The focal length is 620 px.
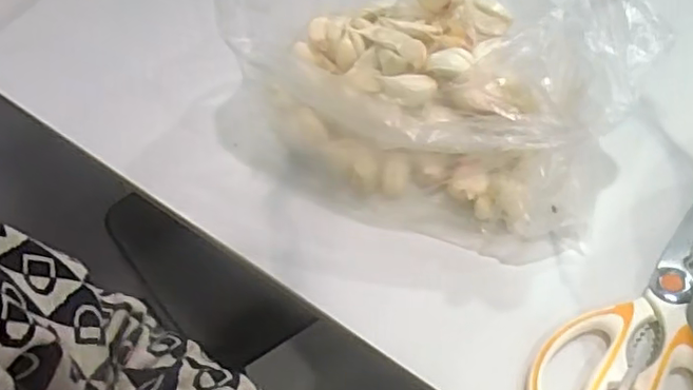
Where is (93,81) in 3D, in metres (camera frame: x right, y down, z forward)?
(-0.192, -0.086, 0.542)

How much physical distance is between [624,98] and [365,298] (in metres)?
0.181

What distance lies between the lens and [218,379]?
1.072 ft

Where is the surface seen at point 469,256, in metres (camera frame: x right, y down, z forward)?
(0.077, 0.038, 0.376)

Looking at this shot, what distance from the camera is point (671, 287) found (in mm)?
320

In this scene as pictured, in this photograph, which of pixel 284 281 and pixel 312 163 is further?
pixel 312 163

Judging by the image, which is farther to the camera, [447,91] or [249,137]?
[249,137]

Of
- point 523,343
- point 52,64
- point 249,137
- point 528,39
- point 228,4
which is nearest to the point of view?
point 523,343

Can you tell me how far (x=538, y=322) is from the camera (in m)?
0.333

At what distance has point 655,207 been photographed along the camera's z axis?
0.376 m

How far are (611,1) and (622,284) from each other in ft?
0.542

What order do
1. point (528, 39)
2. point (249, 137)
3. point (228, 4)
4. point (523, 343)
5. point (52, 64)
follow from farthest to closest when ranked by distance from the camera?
1. point (52, 64)
2. point (249, 137)
3. point (228, 4)
4. point (528, 39)
5. point (523, 343)

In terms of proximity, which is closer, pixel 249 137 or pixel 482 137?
pixel 482 137

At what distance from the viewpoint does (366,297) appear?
0.362 metres

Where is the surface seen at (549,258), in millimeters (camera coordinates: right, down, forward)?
(125, 39, 365)

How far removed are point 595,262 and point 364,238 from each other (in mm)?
144

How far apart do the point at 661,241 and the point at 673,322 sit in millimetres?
64

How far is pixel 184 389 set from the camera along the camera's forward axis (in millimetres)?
315

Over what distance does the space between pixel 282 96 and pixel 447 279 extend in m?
0.171

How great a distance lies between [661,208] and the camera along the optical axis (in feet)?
1.227

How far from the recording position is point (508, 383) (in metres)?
0.308

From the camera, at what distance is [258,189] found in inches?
17.10
